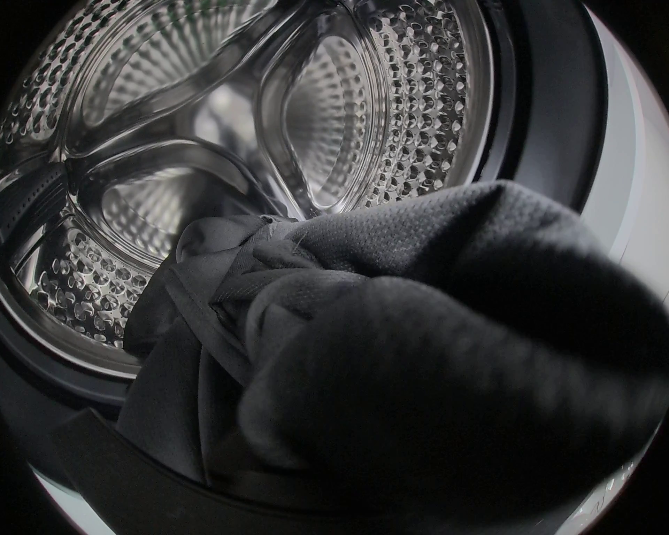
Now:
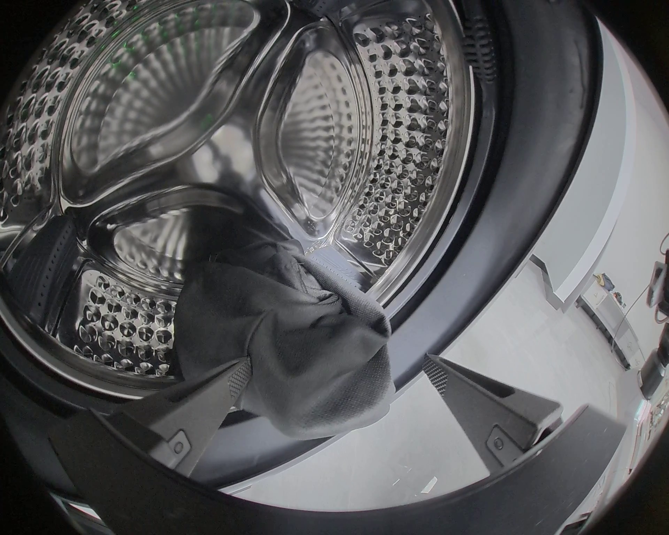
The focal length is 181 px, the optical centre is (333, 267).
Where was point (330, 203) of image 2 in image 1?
[335, 194]
